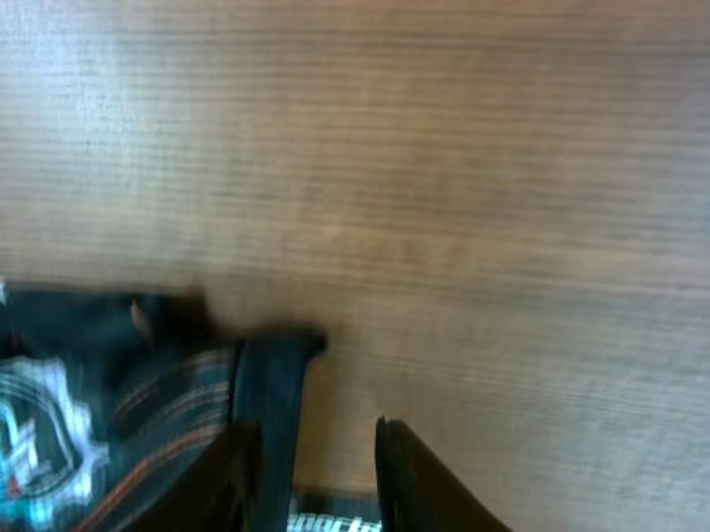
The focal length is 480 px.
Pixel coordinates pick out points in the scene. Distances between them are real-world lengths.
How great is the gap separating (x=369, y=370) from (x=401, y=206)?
0.046 m

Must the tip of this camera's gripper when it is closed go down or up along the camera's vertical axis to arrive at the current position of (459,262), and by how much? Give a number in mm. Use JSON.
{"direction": "up", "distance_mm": 35}

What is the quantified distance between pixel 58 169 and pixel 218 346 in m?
0.066

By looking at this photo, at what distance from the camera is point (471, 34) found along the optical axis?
0.111 meters

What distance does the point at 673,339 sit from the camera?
0.126m

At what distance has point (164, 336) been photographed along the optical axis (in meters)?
0.135

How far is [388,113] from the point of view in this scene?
0.382ft

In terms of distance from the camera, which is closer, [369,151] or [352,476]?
[369,151]

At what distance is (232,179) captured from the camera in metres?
0.122

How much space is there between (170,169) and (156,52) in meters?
0.029

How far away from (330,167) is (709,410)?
0.115 meters

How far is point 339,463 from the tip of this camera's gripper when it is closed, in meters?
0.052

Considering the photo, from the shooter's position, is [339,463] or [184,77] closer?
[184,77]

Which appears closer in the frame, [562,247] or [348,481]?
[562,247]

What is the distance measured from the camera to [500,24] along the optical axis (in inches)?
4.34

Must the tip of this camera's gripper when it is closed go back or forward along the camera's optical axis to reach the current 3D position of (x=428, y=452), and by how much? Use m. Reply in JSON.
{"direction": "back", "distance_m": 0.020}

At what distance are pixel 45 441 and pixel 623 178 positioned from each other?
183 mm

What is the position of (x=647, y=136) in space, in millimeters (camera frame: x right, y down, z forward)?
(67, -30, 114)

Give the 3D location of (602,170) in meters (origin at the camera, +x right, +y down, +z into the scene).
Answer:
(0.058, -0.022, 0.117)

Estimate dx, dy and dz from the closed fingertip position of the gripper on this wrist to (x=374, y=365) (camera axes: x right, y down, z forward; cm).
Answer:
(1.3, -0.7, 3.8)

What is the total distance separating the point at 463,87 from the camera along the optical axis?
0.114 m

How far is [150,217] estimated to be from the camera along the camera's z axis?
126 millimetres

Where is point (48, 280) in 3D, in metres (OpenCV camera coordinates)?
(-0.090, 0.004, 0.133)

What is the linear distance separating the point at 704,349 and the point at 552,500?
0.187 feet

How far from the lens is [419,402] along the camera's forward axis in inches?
5.30
